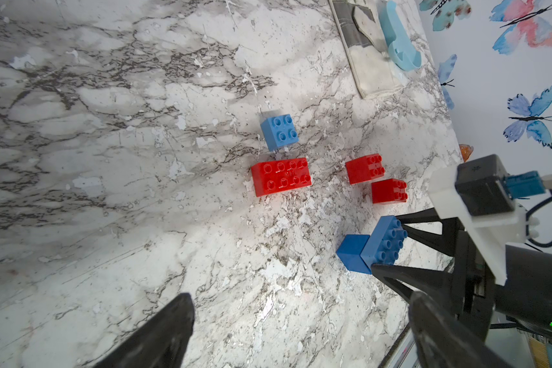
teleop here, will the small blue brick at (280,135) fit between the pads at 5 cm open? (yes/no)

yes

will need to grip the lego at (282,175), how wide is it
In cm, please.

around 3 cm

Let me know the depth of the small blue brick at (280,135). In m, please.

around 0.25 m

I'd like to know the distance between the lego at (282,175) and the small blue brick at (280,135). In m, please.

around 0.04 m

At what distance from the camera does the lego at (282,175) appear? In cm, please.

around 24 cm

